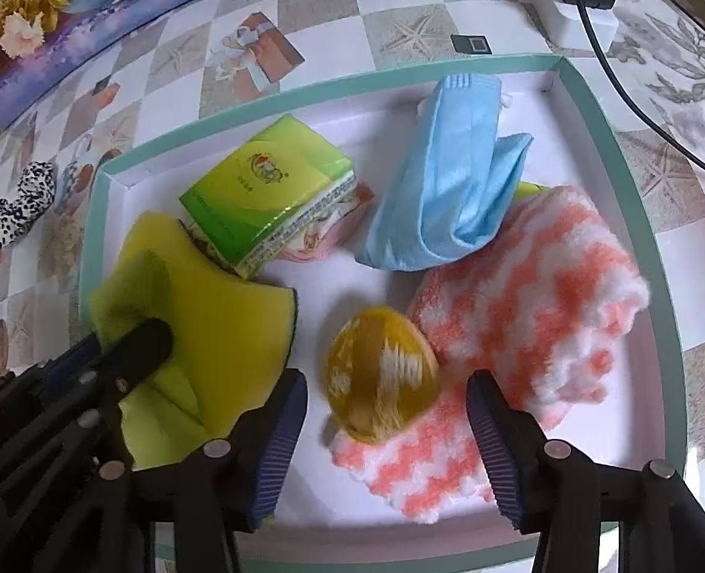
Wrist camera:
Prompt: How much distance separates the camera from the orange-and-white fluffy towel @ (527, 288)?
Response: Somewhere near 3.7 inches.

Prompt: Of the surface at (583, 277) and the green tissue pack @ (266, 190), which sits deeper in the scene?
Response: The farther one is the green tissue pack @ (266, 190).

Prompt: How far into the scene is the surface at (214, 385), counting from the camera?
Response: Roughly 5.5 inches from the viewpoint.

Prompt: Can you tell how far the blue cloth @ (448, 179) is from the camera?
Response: I'd say 4.6 inches.

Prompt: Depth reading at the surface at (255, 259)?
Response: 5.7 inches, roughly.

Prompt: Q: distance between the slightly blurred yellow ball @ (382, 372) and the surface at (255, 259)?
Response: ~2.6 inches

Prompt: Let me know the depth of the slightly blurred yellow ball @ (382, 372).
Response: About 5.0 inches from the camera.

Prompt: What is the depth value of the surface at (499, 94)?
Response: I'd say 5.2 inches.

